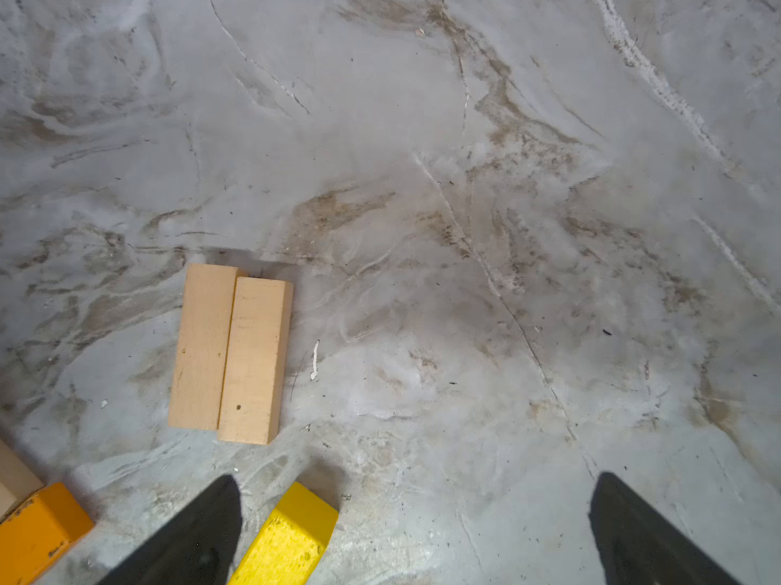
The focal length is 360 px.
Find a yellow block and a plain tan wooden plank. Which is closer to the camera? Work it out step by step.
Yellow block: pixel (287, 548), depth ≈ 15.7 cm
Plain tan wooden plank: pixel (262, 305), depth ≈ 17.9 cm
Depths: 15.7 < 17.9
Answer: yellow block
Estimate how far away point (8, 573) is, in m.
0.17
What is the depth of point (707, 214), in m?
0.20
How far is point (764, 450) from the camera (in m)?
0.19
